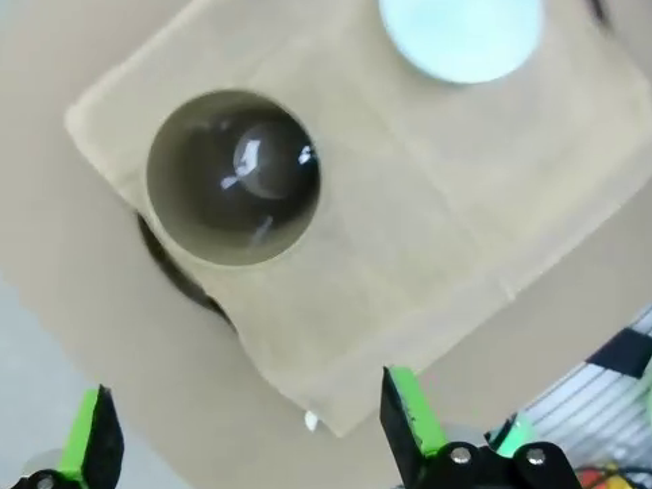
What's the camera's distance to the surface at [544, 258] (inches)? About 15.6 inches
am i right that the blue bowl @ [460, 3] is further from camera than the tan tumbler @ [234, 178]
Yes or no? No
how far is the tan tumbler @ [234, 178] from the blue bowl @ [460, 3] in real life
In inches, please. About 8.4 inches
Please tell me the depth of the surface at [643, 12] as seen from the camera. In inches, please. About 13.7 inches
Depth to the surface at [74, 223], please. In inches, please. About 15.3 inches
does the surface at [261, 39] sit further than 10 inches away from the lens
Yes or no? Yes
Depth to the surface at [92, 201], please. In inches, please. About 15.1 inches
